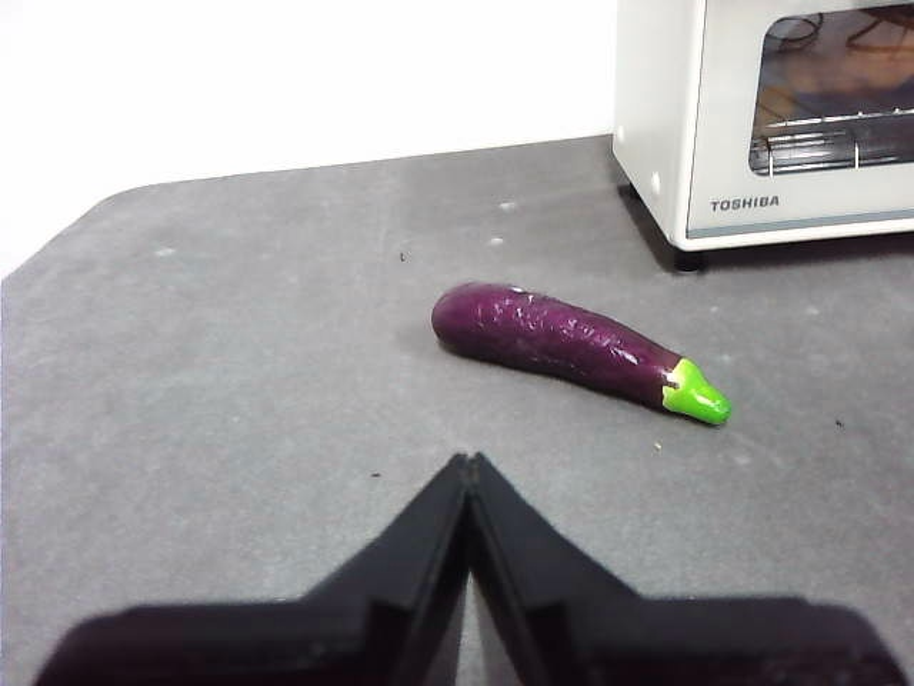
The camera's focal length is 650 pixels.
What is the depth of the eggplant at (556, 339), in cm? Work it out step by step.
True size ≈ 15.6 cm
Opposite edges: (434, 306), (705, 380)
Size in the image = √((705 - 434)² + (380 - 306)²) = 281 px
Distance = focal length · true size / size in the image = 650 · 15.6 / 281 = 36.1 cm
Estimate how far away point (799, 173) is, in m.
0.39
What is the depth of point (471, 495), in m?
0.11
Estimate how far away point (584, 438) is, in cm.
31.5
